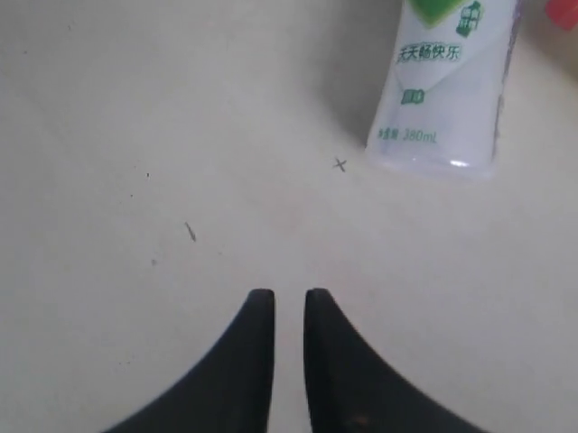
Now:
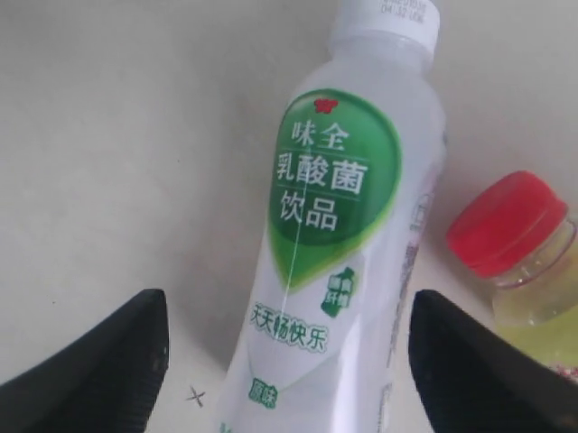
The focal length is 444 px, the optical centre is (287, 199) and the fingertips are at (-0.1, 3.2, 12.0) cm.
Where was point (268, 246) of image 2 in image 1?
[408, 6]
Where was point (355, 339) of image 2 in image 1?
[481, 51]
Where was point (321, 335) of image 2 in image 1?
[456, 49]
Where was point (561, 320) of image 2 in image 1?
out of view
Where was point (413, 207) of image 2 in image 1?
out of view
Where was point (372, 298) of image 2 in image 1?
[493, 24]
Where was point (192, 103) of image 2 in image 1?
out of view
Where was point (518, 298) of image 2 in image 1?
out of view
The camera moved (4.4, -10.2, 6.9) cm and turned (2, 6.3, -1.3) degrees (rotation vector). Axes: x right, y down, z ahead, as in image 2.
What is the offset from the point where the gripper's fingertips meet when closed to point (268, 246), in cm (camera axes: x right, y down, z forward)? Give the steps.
Same point in image 1: (408, 6)
Lens distortion: small
Without the rotation = (408, 6) rotated by (-2, -6.3, 1.3) degrees = (360, 31)
Disparity in y = 31 - 246 = -215 px
Pixels from centre = 31 - 199 = -168 px
Depth = (focal length × move down - pixels from centre × move ahead) / disparity = (444 × (-10.2) - (-168) × 6.9) / (-215) = (-4528.8 - (-1159.2)) / (-215) = -3369.6 / (-215) = 15.7 cm
Right of the camera = (x - centre x) × depth / focal length = (268 - 287) × 15.7 / 444 = -0.7 cm
Down from the camera = (y - centre y) × depth / focal length = (246 - 199) × 15.7 / 444 = 1.7 cm
From the fingertips = (right, down, depth) - fingertips = (-0.7, 1.7, 15.7) - (-0.1, 3.2, 12.0) = (-0.6, -1.5, 3.7) cm
Between the fingers? no
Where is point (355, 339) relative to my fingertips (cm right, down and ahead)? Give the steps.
Same point in image 1: (481, 51)
Lens distortion: small
Without the rotation = (481, 51) rotated by (-2, -6.3, 1.3) degrees = (427, 77)
Disparity in y = 77 - 339 = -262 px
Pixels from centre = 77 - 199 = -122 px
Depth = (focal length × move down - pixels from centre × move ahead) / disparity = (444 × (-10.2) - (-122) × 6.9) / (-262) = (-4528.8 - (-841.8)) / (-262) = -3687 / (-262) = 14.1 cm
Right of the camera = (x - centre x) × depth / focal length = (355 - 287) × 14.1 / 444 = 2.2 cm
Down from the camera = (y - centre y) × depth / focal length = (339 - 199) × 14.1 / 444 = 4.4 cm
From the fingertips = (right, down, depth) - fingertips = (2.2, 4.4, 14.1) - (-0.1, 3.2, 12.0) = (2.3, 1.2, 2.1) cm
Between the fingers? no
